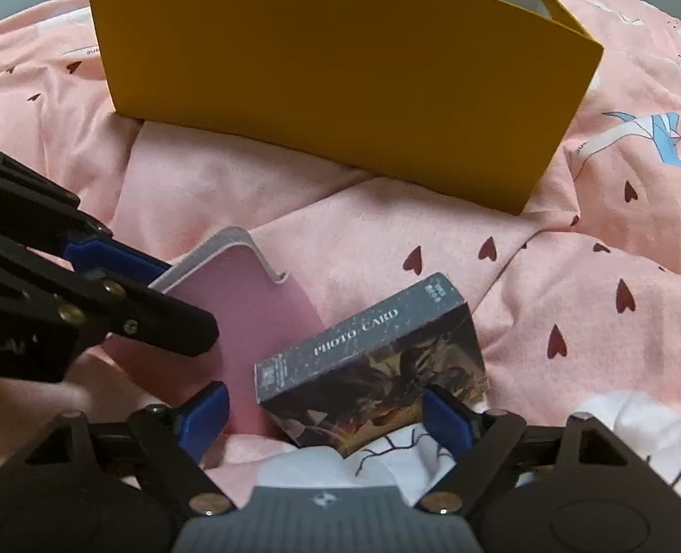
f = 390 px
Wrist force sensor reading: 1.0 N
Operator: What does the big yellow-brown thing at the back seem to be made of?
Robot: Cardboard or stiff paper
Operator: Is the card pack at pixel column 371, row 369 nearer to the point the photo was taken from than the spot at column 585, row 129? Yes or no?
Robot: yes
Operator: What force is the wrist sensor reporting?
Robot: 1.0 N
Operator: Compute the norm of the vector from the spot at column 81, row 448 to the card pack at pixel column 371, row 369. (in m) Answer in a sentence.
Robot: The straight-line distance between the spot at column 81, row 448 and the card pack at pixel column 371, row 369 is 0.098 m.
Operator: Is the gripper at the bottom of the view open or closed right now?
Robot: Open
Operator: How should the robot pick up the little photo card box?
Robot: Gently, without crushing its sides
